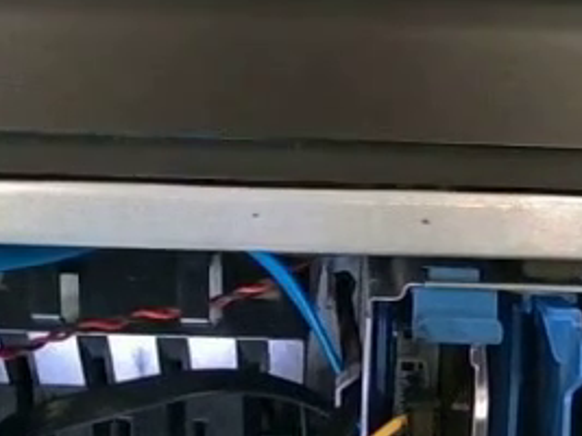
Question: How far are the point at (535, 3) and the point at (44, 27) from each other in centimetres?
Answer: approx. 8.0 cm

Question: Depth difference? the point at (334, 338) vs. the point at (535, 3). (in centimetres)
Answer: approx. 7.5 cm

Question: Report the depth value at the point at (44, 27). (in centimetres)
Answer: approx. 14.4 cm

Question: Camera-to-point at (66, 99) range in centimetres?
Answer: approx. 14.4 cm

Question: The point at (537, 249) from the point at (515, 352), distance in centimetres?
Answer: approx. 6.3 cm

Question: How much distance separates the camera from the point at (515, 352) in centimetres?
Answer: approx. 19.9 cm

Question: Would you say the point at (537, 249) sits under 10 cm away from the camera? (Y/N)
Answer: N

